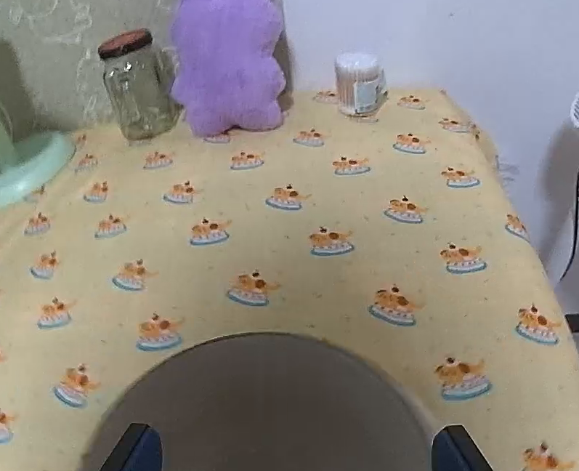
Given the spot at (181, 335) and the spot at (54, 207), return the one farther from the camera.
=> the spot at (54, 207)
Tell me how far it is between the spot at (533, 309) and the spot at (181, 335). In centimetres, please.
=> roughly 27.8 cm
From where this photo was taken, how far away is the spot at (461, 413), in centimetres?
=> roughly 26.0 cm
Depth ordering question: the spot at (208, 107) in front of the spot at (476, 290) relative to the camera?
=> no
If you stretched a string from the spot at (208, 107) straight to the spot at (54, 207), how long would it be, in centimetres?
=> roughly 22.2 cm
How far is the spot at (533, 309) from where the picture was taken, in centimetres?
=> roughly 31.4 cm
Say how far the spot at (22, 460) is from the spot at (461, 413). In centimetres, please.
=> roughly 32.0 cm
